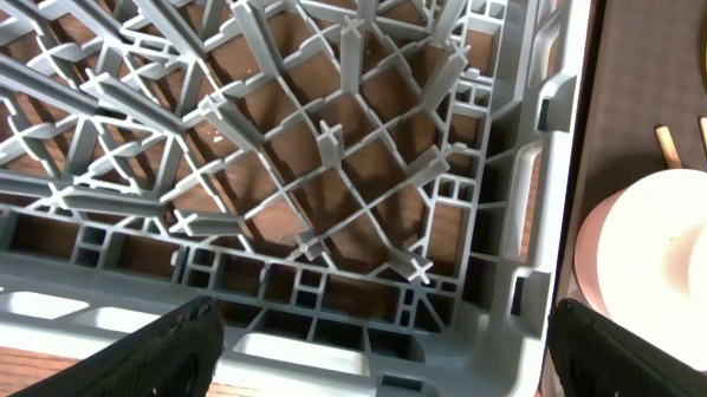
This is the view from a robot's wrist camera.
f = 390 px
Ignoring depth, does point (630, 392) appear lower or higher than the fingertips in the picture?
Lower
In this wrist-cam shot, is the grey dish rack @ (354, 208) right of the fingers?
No
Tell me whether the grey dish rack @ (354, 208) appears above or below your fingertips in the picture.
Above
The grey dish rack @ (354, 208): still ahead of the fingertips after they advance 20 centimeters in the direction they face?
No
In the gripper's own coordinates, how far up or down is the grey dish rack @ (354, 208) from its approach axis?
Down 5.7 centimeters
